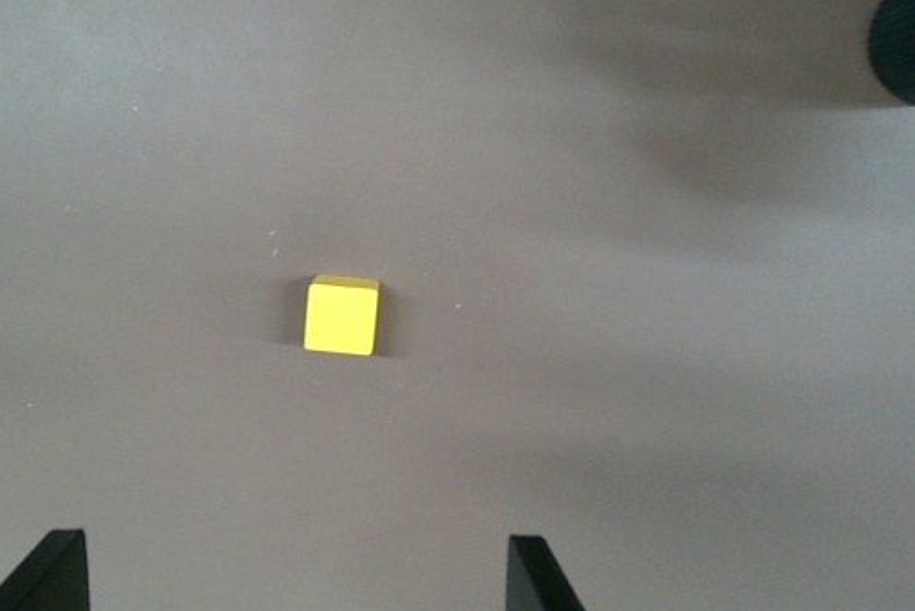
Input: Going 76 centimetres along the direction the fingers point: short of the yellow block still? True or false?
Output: false
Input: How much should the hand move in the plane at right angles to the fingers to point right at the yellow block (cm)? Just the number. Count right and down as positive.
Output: [0.6, -1.0]
